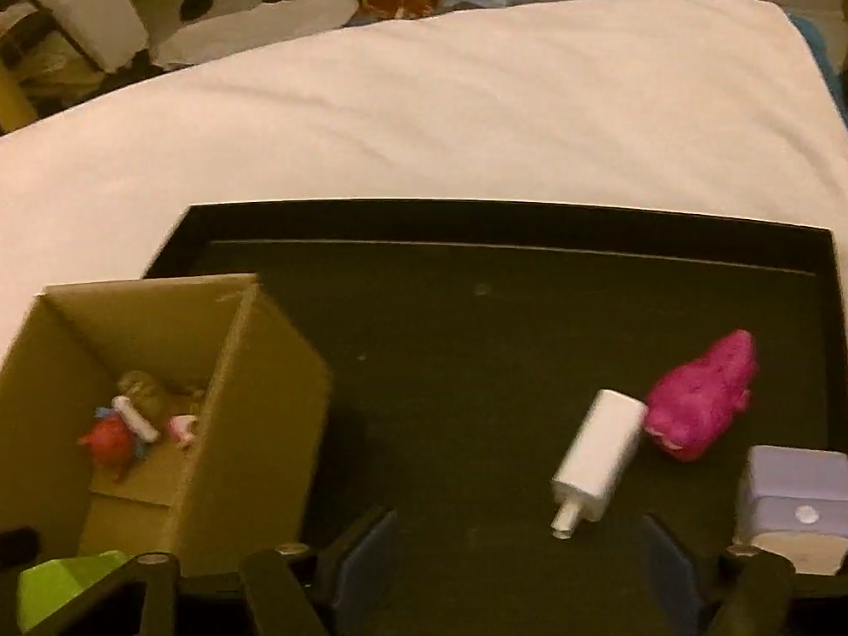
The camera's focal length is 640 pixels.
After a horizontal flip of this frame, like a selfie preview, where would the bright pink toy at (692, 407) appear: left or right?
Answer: left
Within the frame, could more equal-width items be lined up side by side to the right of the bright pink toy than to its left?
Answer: no
